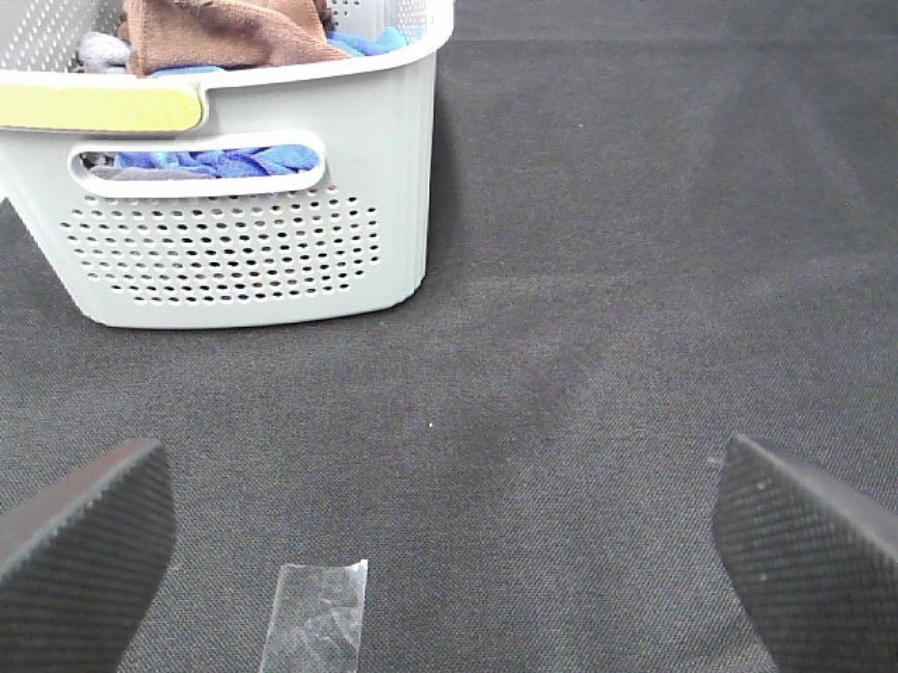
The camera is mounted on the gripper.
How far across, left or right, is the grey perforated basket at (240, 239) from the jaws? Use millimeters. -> left: 108
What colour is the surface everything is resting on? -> Dark grey, nearly black
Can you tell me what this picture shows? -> A perforated plastic basket filled with cloths sits on a dark fabric surface, with two ridged gripper fingers at the lower edges and a strip of clear tape between them.
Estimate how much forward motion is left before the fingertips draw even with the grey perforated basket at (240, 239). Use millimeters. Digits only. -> 266
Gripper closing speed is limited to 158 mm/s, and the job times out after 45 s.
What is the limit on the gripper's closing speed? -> 158 mm/s
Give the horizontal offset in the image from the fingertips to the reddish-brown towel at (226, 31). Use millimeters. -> left: 137
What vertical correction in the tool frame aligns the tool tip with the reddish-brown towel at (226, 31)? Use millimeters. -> up: 78
